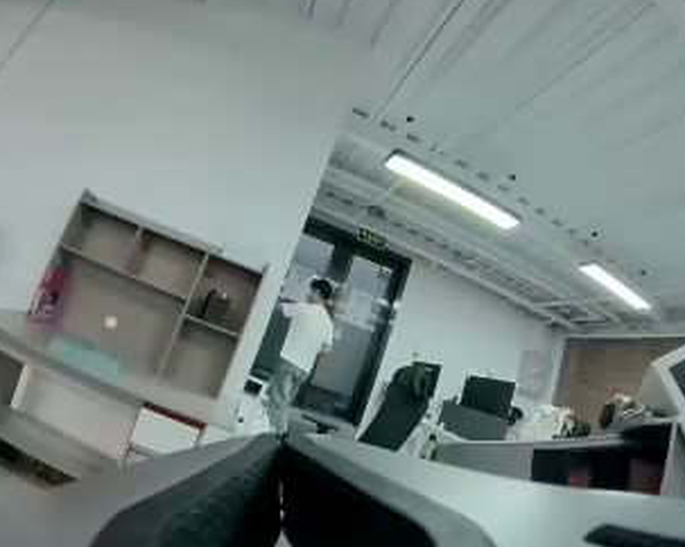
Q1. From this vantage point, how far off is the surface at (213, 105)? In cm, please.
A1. 155.4 centimetres, roughly.

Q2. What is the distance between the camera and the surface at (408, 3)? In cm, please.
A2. It's roughly 165.0 centimetres from the lens.

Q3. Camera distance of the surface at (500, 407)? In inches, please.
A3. Depth: 100.1 inches.

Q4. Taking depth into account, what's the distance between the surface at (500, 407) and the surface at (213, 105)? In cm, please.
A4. Around 286.8 centimetres.

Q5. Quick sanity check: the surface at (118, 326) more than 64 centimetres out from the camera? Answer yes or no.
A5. yes

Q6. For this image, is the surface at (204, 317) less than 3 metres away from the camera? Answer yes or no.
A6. yes

